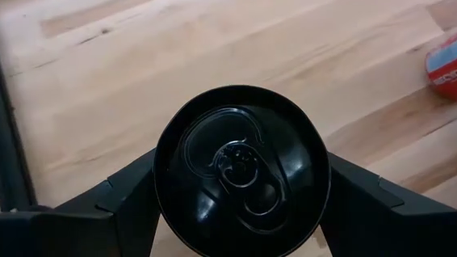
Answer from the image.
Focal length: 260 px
Q1. Shift the hand to face the red can at 447,65: how much over and up or down? A rough figure will do. Answer in a sentence.
A1. It needs 0.22 m right and 0.01 m up.

Q2. Determine whether the black-topped can at 241,170 is within 0.056 m of the end-effector fingertips. (Y/N)
A2. Y.

Q3. Tool tip moves 0.3 m along its heading. Still short of the red can at 447,65 afterwards? (Y/N)
A3. N.

